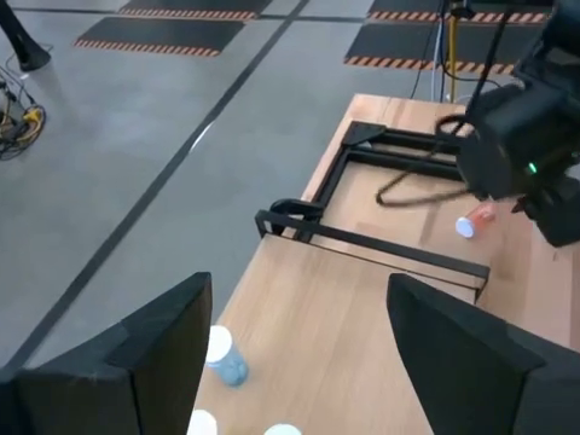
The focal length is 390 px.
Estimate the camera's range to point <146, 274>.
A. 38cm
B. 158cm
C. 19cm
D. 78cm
B.
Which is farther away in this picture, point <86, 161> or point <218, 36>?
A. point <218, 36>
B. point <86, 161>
A.
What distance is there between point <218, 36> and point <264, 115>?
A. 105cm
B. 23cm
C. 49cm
A.
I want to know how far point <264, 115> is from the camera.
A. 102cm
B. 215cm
B.
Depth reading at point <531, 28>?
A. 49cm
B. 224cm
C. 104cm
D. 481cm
B.
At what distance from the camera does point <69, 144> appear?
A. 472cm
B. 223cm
B.
